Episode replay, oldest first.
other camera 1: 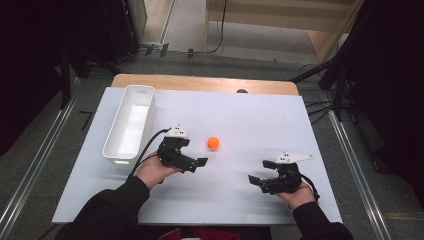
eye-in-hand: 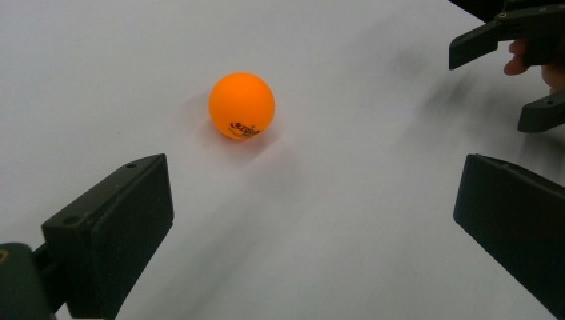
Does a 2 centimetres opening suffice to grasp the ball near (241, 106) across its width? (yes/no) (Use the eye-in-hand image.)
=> no
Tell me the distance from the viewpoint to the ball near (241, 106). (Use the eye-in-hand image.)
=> Looks like 16.1 centimetres.
